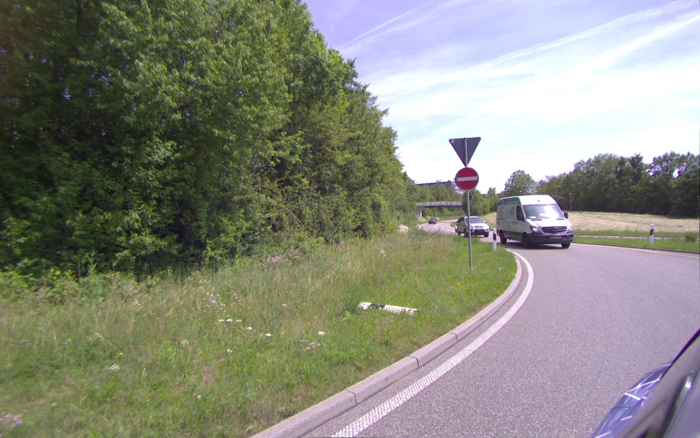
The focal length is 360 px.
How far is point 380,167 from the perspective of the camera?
1027 inches

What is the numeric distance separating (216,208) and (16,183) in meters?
4.56

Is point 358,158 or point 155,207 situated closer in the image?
point 155,207

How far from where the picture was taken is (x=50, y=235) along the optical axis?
774 centimetres

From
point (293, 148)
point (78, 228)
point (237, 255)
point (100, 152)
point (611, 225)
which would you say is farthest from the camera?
point (611, 225)

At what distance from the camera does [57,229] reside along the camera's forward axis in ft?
26.2

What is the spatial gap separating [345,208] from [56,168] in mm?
13005

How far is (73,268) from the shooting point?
25.5 ft

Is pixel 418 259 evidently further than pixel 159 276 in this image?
Yes

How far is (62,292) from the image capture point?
6.89 metres

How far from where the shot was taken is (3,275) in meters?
7.08

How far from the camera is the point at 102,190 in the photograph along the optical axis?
8392 millimetres

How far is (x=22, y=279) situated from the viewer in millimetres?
7452

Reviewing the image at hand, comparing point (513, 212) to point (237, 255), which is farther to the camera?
point (513, 212)

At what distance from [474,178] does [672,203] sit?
6970 cm

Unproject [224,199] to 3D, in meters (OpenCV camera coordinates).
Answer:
(-3.95, -0.48, 11.82)

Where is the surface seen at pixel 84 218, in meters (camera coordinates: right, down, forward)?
(-5.68, 0.07, 7.88)

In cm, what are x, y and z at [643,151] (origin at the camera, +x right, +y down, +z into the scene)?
(5502, -1120, 6683)

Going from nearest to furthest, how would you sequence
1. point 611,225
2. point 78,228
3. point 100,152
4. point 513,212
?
point 78,228
point 100,152
point 513,212
point 611,225

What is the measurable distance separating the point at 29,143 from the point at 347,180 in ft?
49.6

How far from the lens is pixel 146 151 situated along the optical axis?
8.74 meters

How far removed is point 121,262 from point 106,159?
2.91 metres

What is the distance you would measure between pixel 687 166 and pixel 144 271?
258ft
